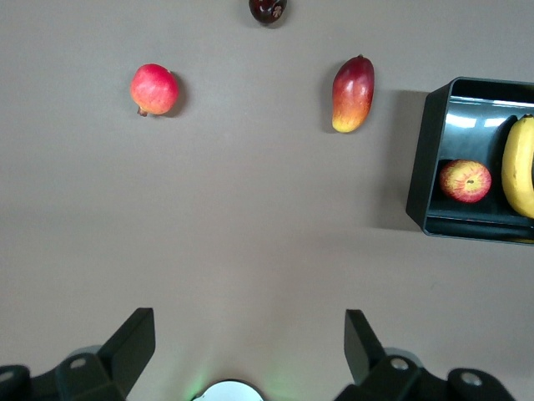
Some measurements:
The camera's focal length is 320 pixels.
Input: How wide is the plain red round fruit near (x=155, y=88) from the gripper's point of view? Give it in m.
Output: 0.078m.
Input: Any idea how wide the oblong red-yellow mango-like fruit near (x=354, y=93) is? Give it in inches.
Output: 2.6in.
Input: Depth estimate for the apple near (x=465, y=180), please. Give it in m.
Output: 0.527m.
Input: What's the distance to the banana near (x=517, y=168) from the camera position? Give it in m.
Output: 0.546m.
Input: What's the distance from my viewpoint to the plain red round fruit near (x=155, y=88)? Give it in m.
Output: 0.519m.
